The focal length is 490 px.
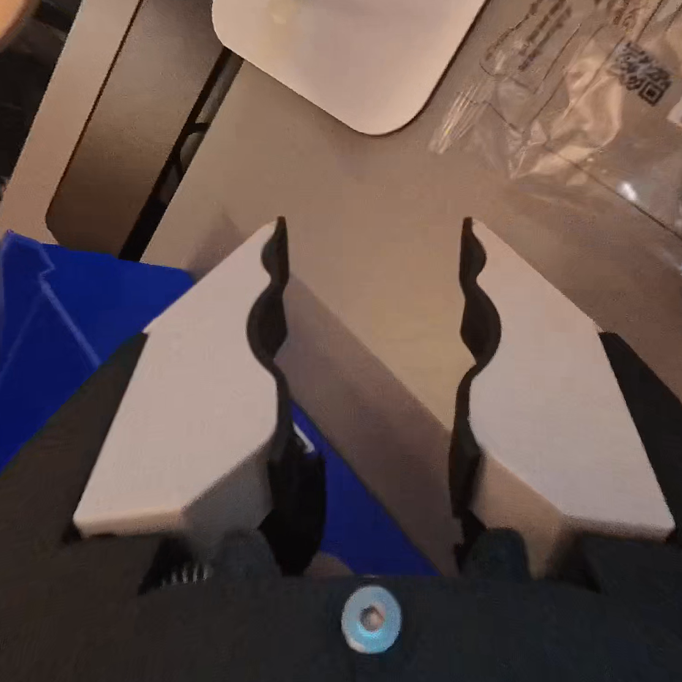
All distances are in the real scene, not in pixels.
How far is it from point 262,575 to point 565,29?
0.759 ft

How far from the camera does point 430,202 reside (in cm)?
23.3

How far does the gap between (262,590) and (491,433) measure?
37mm

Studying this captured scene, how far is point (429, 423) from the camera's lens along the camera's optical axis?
0.247m

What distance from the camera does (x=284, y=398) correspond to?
0.081 meters

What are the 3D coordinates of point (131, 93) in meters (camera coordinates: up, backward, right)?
(0.177, -0.340, -0.147)

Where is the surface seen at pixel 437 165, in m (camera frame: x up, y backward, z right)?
(0.087, -0.228, 0.048)

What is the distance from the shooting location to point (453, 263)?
9.06 inches

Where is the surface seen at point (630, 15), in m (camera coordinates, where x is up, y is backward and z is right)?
(0.129, -0.171, 0.115)

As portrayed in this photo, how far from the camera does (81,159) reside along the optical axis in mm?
377

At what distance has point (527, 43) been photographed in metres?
0.199

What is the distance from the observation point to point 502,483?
0.068 m

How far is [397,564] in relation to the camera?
237mm

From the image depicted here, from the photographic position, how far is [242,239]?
300 millimetres
